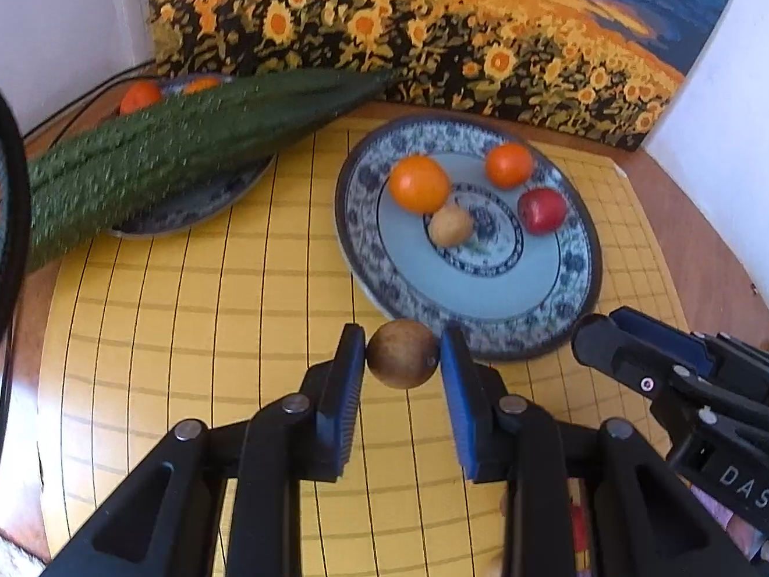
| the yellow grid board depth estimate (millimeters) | 158 |
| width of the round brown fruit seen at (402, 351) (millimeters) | 24 |
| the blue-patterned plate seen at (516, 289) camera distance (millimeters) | 202 |
